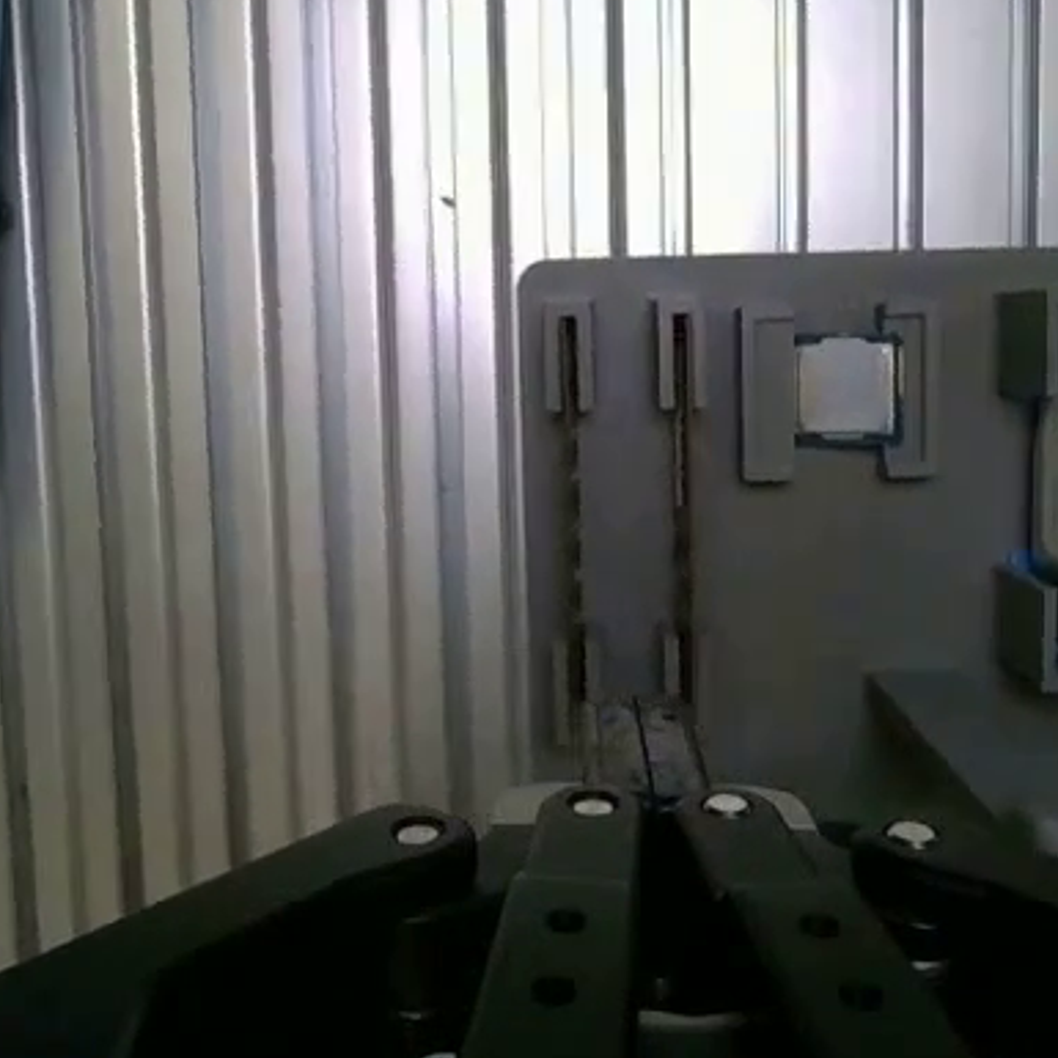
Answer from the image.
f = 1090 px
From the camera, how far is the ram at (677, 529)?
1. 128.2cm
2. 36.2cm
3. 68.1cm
2. 36.2cm
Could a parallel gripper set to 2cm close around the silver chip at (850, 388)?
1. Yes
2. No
2. No
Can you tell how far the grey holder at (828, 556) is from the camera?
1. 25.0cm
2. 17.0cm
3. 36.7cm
3. 36.7cm
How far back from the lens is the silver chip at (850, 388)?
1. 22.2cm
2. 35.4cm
2. 35.4cm
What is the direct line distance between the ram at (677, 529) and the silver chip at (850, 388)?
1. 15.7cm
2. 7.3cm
2. 7.3cm
